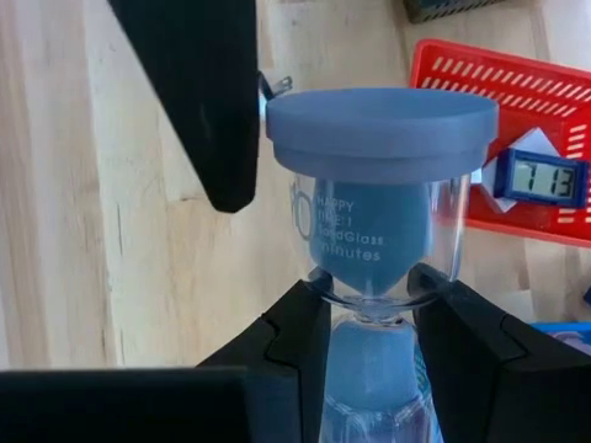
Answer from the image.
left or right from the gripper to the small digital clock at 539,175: Right
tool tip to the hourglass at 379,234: 0.04 m
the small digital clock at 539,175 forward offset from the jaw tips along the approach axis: 0.18 m
